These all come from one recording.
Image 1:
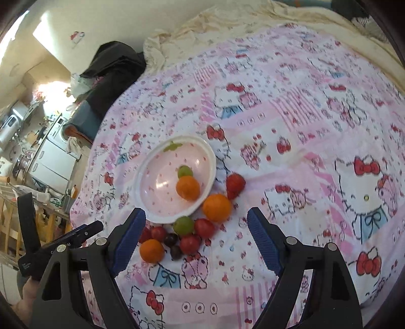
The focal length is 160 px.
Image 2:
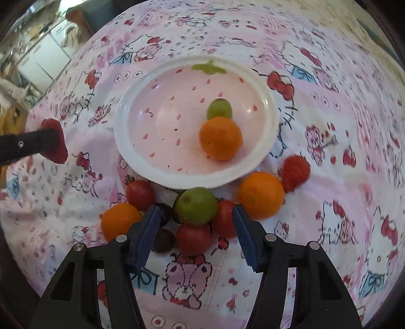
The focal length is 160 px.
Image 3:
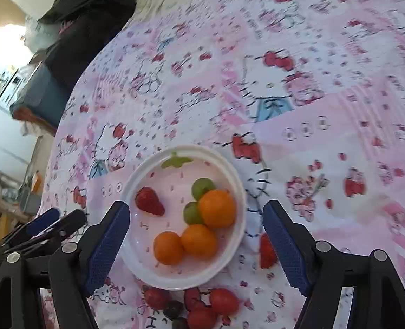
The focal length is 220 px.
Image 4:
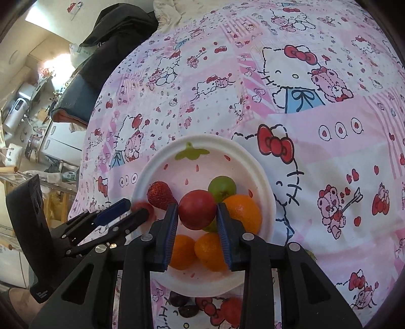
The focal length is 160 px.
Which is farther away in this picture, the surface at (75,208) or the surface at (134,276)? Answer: Of the surface at (75,208) and the surface at (134,276), the camera is farther from the surface at (75,208).
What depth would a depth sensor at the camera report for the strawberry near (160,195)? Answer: The strawberry near (160,195) is at a depth of 19.6cm.
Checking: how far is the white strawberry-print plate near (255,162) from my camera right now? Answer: The camera is separated from the white strawberry-print plate near (255,162) by 14.4cm.
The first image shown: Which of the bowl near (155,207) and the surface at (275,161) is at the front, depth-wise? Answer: Between the bowl near (155,207) and the surface at (275,161), the one more in the foreground is the surface at (275,161).
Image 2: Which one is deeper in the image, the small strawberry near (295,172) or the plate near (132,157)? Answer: Of the plate near (132,157) and the small strawberry near (295,172), the one sitting further away is the plate.
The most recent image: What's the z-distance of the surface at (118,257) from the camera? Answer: From the lens, the surface at (118,257) is about 6.4cm away.
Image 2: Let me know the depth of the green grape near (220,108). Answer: The estimated depth of the green grape near (220,108) from the camera is 15.8cm.
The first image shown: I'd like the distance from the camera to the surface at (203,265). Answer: The surface at (203,265) is at a depth of 20.3cm.
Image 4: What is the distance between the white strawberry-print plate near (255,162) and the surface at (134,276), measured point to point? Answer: The vector from the white strawberry-print plate near (255,162) to the surface at (134,276) has a length of 13.6cm.
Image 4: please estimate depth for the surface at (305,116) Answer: The surface at (305,116) lies at roughly 12.8cm from the camera.
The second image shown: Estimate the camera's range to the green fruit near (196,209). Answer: From where the picture was taken, the green fruit near (196,209) is about 11.7cm away.
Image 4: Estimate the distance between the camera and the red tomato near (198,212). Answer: The red tomato near (198,212) sits 11.2cm from the camera.
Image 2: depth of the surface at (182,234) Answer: The camera is separated from the surface at (182,234) by 12.4cm.
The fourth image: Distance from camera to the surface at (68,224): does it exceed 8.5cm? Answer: yes
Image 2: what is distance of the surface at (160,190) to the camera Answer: The surface at (160,190) has a depth from the camera of 16.0cm.
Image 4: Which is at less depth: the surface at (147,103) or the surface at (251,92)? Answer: Between the surface at (147,103) and the surface at (251,92), the one closer to the camera is the surface at (251,92).
